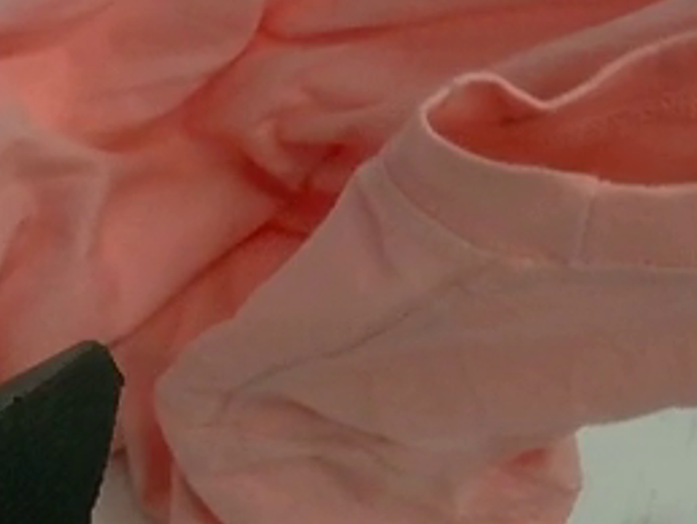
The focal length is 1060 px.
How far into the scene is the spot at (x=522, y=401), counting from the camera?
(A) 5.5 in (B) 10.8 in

B

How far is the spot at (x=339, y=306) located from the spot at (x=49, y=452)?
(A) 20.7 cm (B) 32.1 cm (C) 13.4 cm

C

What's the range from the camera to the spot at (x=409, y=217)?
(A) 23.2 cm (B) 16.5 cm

A

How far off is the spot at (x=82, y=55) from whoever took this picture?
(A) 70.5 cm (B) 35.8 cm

B

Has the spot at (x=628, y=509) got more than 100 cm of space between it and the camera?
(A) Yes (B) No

B

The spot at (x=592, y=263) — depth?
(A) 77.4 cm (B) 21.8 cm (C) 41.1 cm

B

